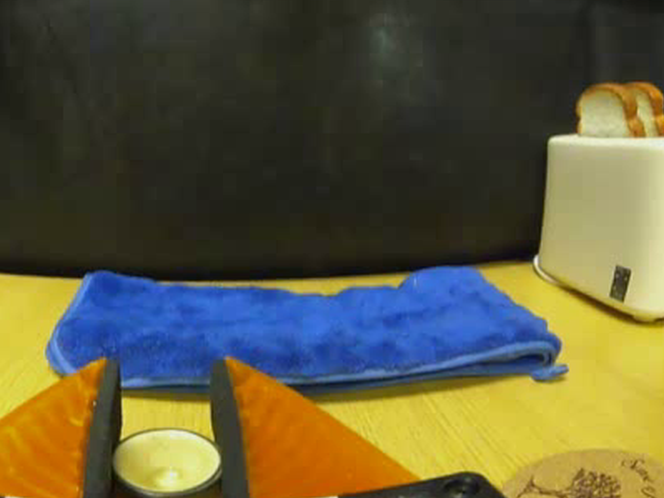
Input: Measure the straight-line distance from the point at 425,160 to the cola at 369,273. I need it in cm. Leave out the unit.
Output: can't see any cola
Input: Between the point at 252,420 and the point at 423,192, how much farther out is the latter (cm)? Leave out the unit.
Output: 40.2
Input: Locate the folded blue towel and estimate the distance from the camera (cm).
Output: 303,327, 34.2 cm
